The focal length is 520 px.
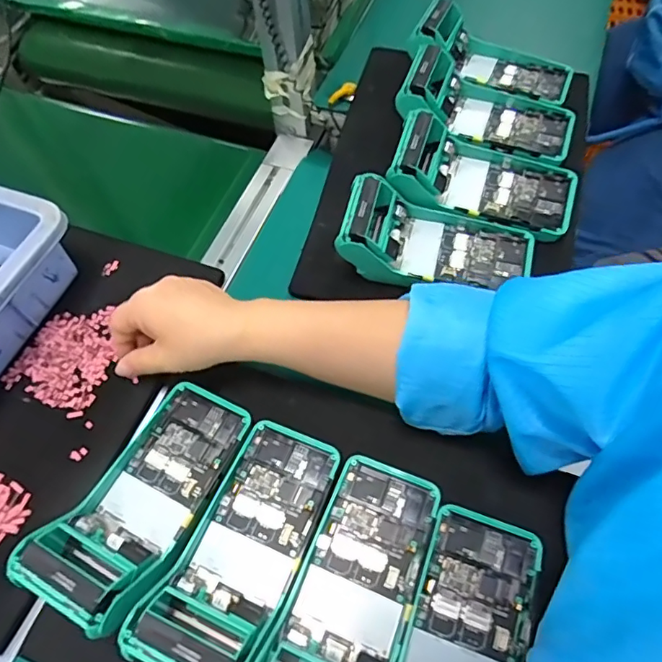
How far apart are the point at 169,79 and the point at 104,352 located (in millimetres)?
416

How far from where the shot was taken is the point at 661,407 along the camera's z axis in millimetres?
241

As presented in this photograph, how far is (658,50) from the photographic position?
27.78 inches

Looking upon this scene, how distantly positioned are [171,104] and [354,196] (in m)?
0.386

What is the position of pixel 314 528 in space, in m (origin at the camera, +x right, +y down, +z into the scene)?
(-0.012, 0.141, 0.368)

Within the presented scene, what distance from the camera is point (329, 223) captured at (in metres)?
0.513

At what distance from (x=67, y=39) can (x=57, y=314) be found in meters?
0.443

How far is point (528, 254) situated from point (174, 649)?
0.407 meters

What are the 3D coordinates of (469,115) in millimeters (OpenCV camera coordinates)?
(141, -219, 525)

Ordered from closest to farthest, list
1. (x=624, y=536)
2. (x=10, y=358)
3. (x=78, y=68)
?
(x=624, y=536)
(x=10, y=358)
(x=78, y=68)

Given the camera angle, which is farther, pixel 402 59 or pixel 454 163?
pixel 402 59

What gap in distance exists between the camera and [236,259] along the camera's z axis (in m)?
0.532

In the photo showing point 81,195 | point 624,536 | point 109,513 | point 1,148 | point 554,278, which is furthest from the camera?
point 81,195

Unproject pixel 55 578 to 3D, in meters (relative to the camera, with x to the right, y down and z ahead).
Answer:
(-0.165, 0.148, 0.309)

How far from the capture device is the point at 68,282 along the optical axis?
0.488 metres

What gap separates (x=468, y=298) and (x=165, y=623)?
0.931ft

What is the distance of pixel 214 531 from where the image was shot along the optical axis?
0.371 m

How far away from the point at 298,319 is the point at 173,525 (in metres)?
0.175

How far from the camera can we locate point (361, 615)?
353 millimetres

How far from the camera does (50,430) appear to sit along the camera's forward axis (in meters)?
0.424

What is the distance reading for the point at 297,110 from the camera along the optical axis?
0.569 meters

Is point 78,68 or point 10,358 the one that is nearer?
point 10,358
